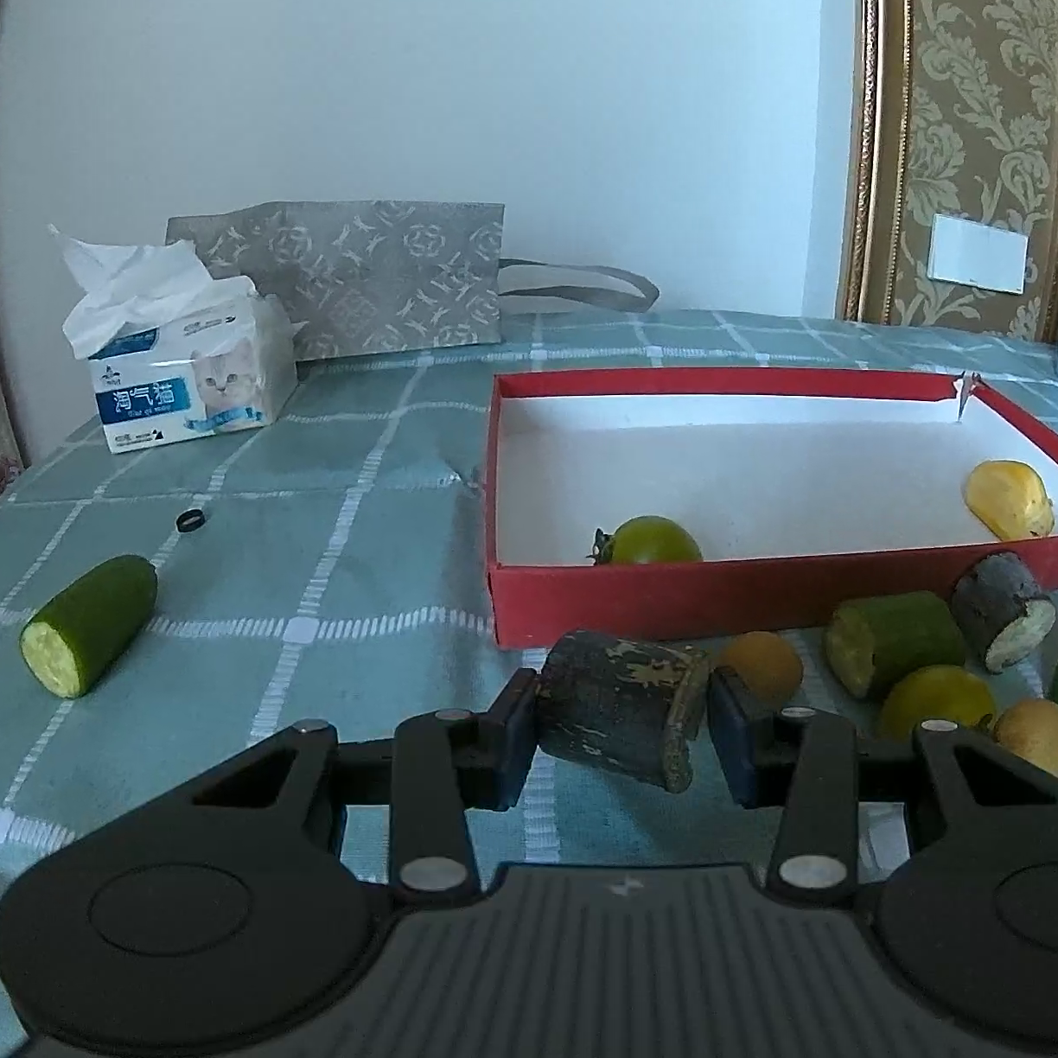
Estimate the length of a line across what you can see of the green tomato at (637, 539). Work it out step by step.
Actual size ≈ 3.4 cm
Edges: (594, 540), (692, 538)
Apparent size = √((692 - 594)² + (540 - 538)²) = 98 px
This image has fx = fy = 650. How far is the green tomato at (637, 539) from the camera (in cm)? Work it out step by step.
Distance from the camera = focal length · actual size / apparent size = 650 · 3.4 / 98 = 22.6 cm
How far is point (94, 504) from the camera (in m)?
0.28
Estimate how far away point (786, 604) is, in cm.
22.1
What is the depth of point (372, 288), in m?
0.47
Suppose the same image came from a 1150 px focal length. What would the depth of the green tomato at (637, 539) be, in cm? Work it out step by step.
Distance from the camera = focal length · actual size / apparent size = 1150 · 3.4 / 98 = 39.9 cm
